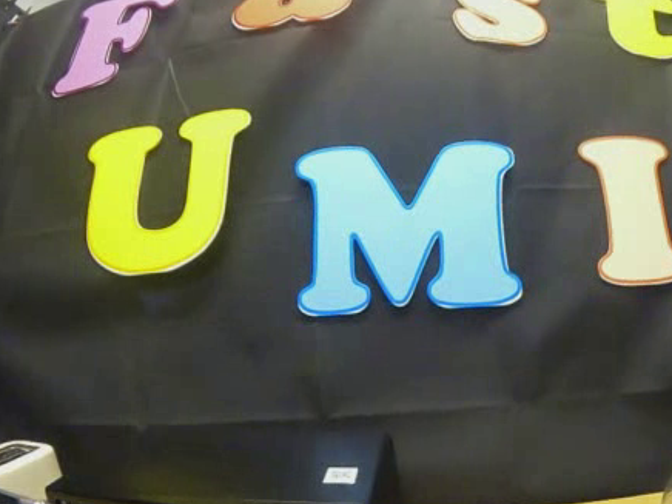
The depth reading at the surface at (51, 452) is 0.594 meters.
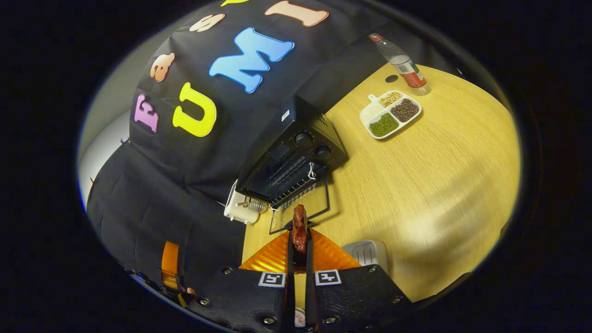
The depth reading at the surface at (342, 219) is 0.294 meters.
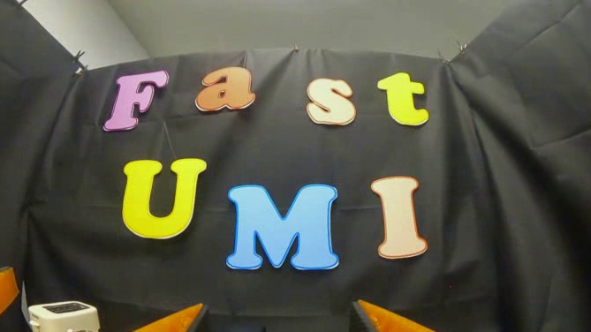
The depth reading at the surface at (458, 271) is 0.724 meters.
